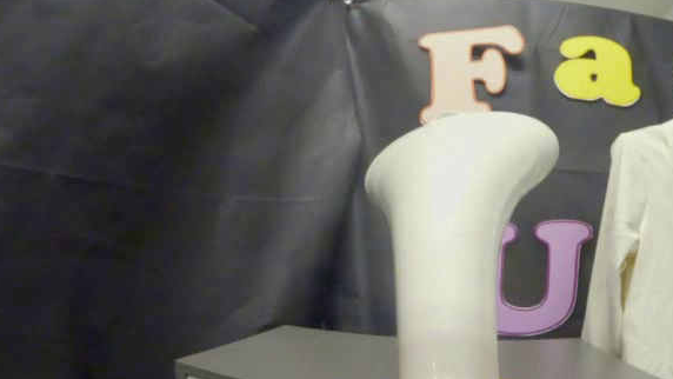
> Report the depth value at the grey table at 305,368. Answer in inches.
15.7 in.
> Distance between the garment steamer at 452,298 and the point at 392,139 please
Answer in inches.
32.2 in.
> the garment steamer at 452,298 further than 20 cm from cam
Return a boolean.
False
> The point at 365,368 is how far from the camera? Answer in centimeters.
40.8 cm.
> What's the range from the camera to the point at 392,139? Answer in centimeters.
91.3 cm.
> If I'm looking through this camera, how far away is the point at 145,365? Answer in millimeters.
479 mm.
